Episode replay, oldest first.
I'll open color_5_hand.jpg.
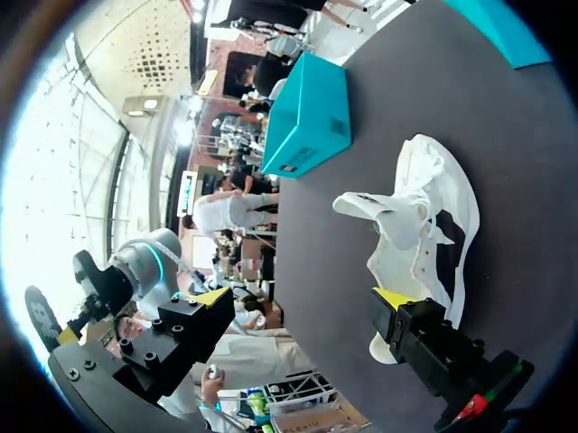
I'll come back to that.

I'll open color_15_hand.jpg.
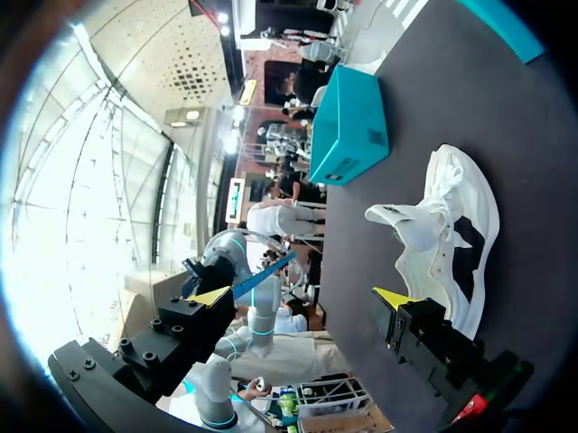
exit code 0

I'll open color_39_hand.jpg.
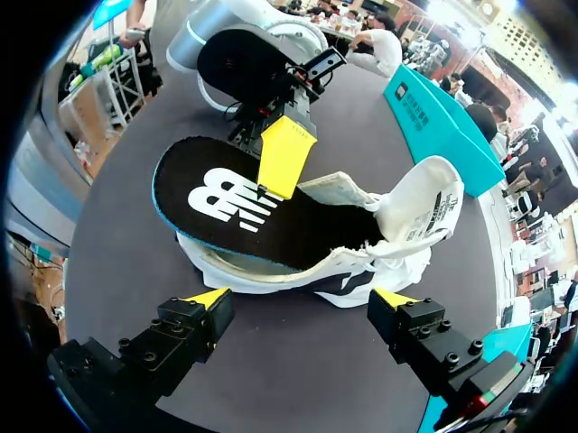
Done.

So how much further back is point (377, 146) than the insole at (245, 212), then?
About 25.2 centimeters
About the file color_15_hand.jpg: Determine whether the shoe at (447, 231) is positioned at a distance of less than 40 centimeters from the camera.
Yes
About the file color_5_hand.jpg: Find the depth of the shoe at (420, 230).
About 15.3 centimeters
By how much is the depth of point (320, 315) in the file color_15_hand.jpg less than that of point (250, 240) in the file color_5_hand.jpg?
180.3 centimeters
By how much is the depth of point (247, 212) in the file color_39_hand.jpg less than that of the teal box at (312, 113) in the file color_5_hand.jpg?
28.2 centimeters
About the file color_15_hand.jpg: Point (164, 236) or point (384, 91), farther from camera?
Point (164, 236)
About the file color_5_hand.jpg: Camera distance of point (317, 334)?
About 49.8 centimeters
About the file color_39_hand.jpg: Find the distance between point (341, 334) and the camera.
About 19.6 centimeters
